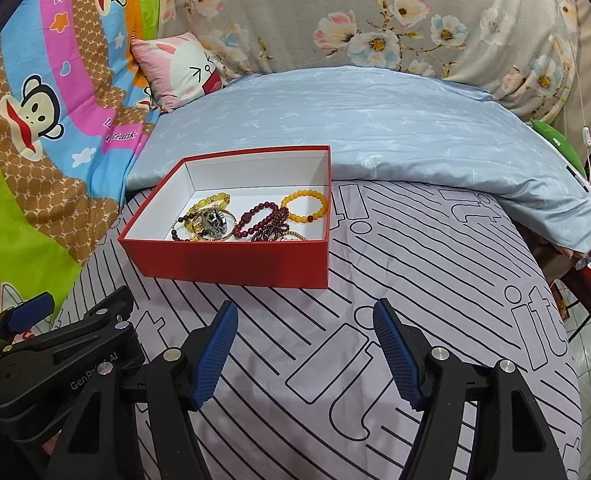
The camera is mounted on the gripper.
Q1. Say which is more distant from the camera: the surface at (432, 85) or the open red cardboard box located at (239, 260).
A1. The surface at (432, 85) is deeper.

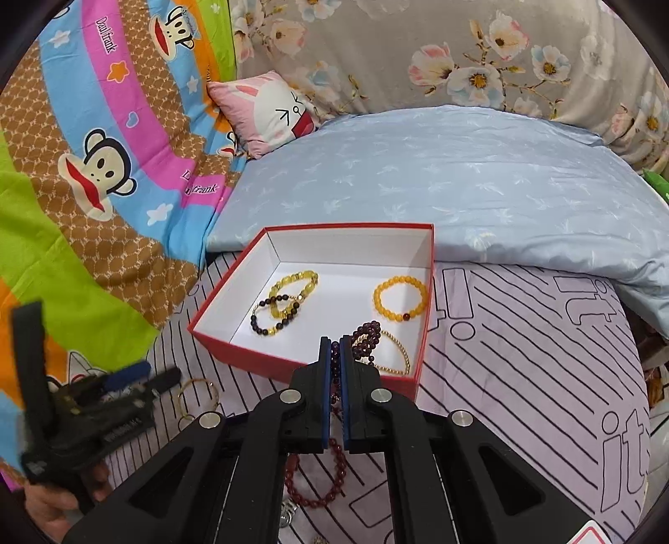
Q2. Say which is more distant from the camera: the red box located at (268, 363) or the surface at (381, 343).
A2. The surface at (381, 343) is deeper.

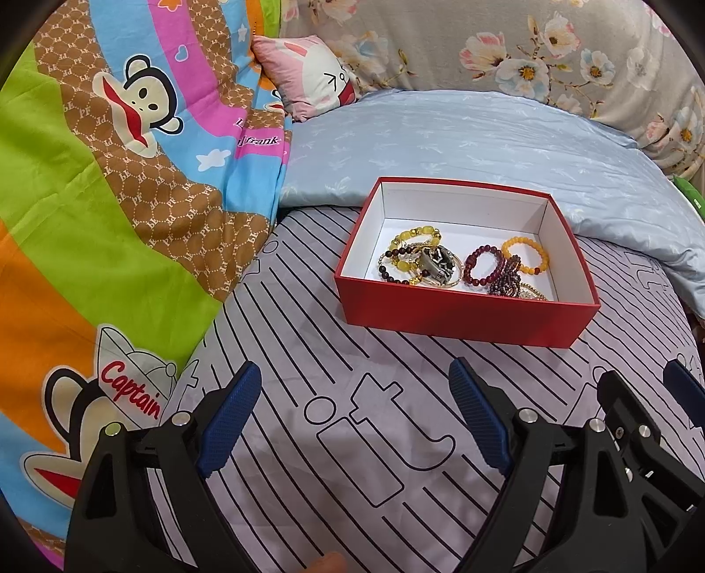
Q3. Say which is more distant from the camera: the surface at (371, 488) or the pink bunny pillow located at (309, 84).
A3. The pink bunny pillow located at (309, 84) is deeper.

